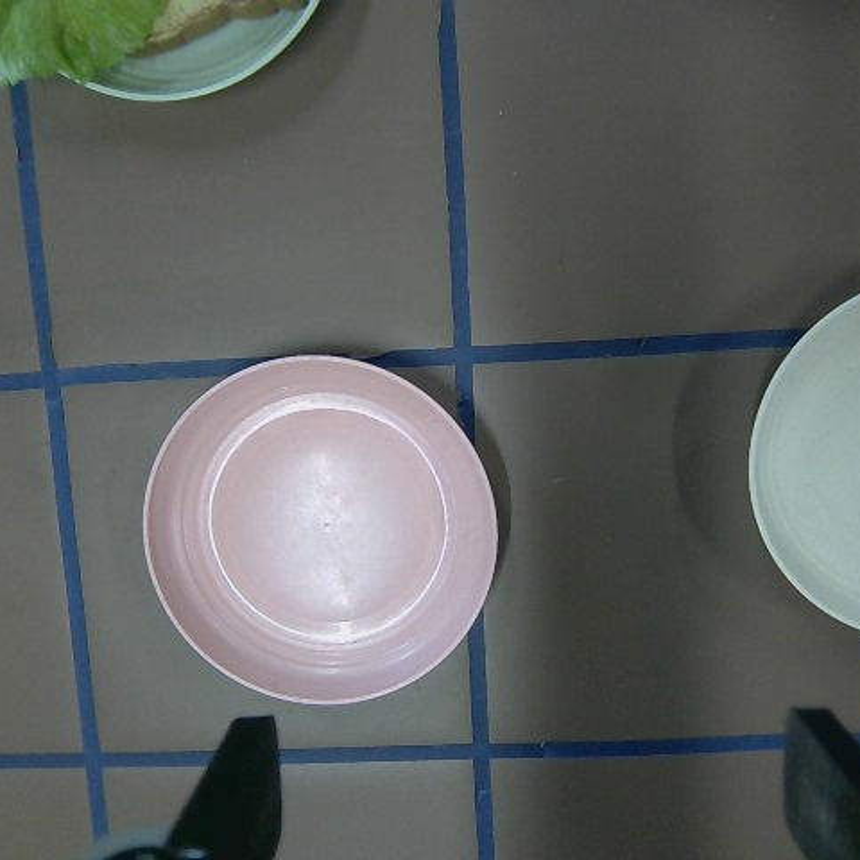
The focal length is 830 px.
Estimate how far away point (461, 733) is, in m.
0.509
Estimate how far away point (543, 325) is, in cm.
47.3
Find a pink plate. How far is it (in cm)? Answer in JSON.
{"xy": [319, 518], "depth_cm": 49.3}
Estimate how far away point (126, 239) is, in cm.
47.7
